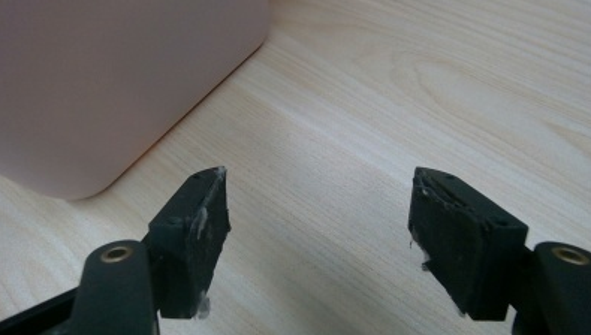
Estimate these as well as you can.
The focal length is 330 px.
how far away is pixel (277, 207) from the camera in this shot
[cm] 14.1
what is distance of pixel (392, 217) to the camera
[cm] 13.8
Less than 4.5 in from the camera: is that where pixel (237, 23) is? No.
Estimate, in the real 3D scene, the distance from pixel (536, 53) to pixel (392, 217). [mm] 132
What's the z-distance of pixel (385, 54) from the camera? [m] 0.183
